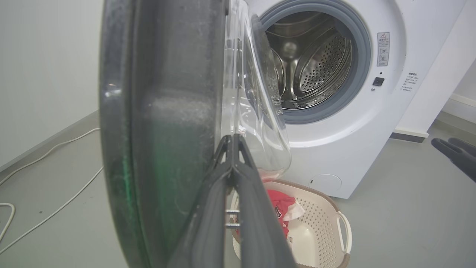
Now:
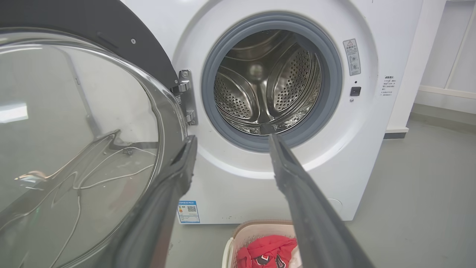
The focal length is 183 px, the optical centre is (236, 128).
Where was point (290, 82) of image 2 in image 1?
[320, 65]
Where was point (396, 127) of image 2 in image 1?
[416, 131]
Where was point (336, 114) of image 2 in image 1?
[355, 99]
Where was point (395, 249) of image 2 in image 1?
[379, 231]
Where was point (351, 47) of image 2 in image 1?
[384, 39]
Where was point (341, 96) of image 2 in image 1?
[364, 84]
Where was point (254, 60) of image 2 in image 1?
[291, 37]
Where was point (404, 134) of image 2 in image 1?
[423, 139]
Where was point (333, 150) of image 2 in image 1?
[344, 132]
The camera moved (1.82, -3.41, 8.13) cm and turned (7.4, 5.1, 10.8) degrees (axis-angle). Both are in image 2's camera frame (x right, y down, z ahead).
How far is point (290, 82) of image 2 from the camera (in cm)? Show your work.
Same point in image 1: (320, 65)
Lens distortion: small
With the camera's turn undone = (320, 65) rotated by (-7.4, -5.1, -10.8) degrees = (288, 80)
Shift in x = 288 − 290 = -2 px, too small to triangulate
Depth ≈ 79.8 cm
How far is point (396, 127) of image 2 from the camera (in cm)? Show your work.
Same point in image 1: (416, 131)
Lens distortion: too large to triangulate
Depth ≈ 110.9 cm
